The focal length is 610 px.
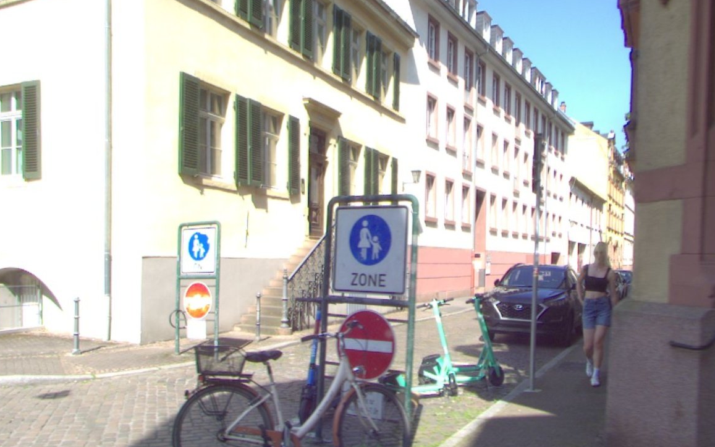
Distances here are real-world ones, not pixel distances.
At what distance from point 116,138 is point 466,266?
61.5 feet

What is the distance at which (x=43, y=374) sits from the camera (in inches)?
328

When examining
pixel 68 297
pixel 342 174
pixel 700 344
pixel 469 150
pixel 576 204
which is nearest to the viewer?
pixel 700 344

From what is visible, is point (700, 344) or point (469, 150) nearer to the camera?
point (700, 344)

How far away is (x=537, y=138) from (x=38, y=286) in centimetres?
1082

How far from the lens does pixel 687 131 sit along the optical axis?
373 centimetres

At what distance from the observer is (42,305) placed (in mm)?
12839

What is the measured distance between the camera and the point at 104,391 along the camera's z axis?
763cm

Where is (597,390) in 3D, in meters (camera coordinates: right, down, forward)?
(3.01, 2.00, 7.39)

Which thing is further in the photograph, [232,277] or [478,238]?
[478,238]

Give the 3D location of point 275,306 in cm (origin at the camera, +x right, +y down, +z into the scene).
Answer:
(-183, 178, 1345)

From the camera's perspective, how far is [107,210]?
11096 millimetres

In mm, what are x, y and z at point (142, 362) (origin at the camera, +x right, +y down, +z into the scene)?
(-3358, 2090, 9406)

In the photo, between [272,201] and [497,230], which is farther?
[497,230]

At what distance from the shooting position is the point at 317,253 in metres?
15.0

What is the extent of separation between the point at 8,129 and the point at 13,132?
142mm

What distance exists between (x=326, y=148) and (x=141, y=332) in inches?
313

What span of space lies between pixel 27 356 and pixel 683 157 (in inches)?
367

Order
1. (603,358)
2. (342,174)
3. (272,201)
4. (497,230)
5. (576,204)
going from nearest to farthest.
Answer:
1. (603,358)
2. (272,201)
3. (342,174)
4. (497,230)
5. (576,204)

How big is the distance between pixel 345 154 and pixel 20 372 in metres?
11.0

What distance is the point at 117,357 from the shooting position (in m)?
9.58

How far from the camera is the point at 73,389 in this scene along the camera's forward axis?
25.4 feet

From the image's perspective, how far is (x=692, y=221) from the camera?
143 inches
